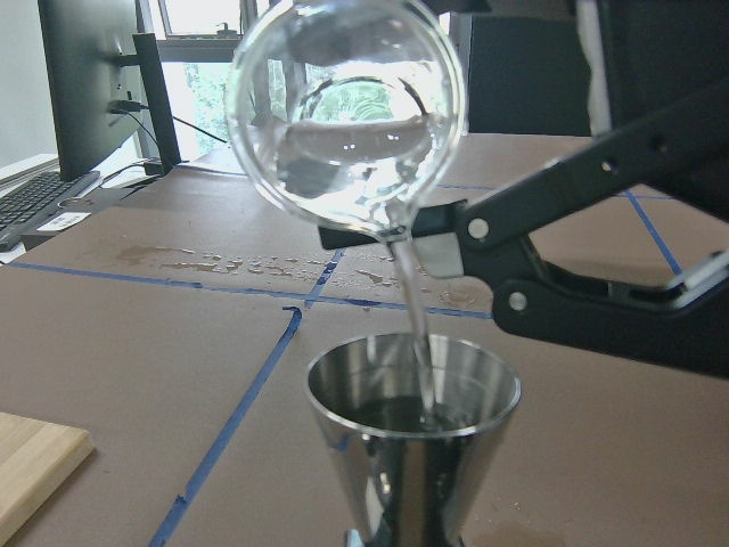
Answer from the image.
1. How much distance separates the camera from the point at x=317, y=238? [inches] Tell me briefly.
The depth of the point at x=317, y=238 is 28 in.
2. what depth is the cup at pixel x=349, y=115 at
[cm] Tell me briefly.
The cup at pixel x=349, y=115 sits 12 cm from the camera.
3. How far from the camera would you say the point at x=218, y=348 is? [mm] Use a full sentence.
The point at x=218, y=348 lies at roughly 493 mm from the camera.
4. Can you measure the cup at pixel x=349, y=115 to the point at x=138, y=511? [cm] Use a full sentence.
The direct distance between the cup at pixel x=349, y=115 and the point at x=138, y=511 works out to 32 cm.
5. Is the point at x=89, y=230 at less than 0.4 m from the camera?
no
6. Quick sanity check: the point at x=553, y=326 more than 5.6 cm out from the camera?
yes
